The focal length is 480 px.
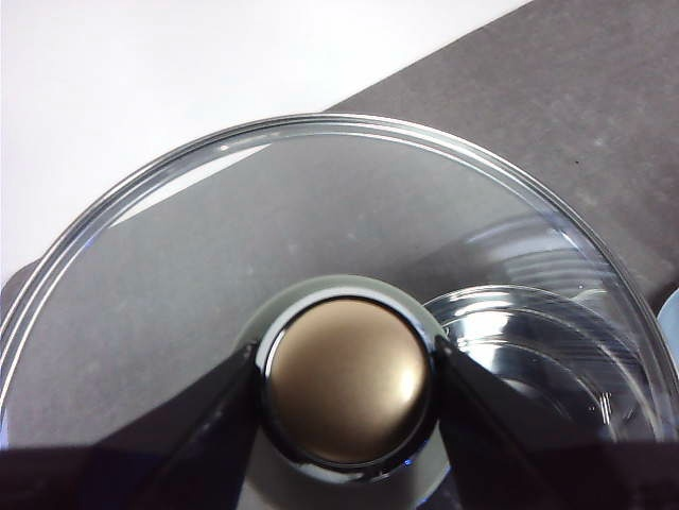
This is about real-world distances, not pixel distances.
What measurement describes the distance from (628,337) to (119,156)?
0.663 meters

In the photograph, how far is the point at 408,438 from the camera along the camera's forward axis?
0.346 feet

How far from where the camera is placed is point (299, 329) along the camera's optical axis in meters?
0.112

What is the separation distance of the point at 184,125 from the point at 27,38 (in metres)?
0.200

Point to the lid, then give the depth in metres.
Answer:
(319, 213), 0.672 metres

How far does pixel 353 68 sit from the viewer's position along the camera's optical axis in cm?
70.2

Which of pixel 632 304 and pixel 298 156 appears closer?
pixel 632 304

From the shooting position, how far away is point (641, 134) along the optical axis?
0.601 meters

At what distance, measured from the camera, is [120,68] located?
0.578 metres

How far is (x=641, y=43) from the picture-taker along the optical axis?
66.5 cm

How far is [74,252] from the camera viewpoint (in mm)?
157

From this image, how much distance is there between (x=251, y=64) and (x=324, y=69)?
10.5cm

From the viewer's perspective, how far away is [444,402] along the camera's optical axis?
11.4 cm

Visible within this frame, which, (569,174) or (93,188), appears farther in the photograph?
(93,188)

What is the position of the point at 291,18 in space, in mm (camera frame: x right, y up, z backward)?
(-71, 299, -611)

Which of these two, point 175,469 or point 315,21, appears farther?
point 315,21

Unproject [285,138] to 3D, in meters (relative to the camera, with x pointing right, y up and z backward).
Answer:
(-0.023, 0.043, -0.178)

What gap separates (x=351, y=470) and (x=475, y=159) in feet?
0.394
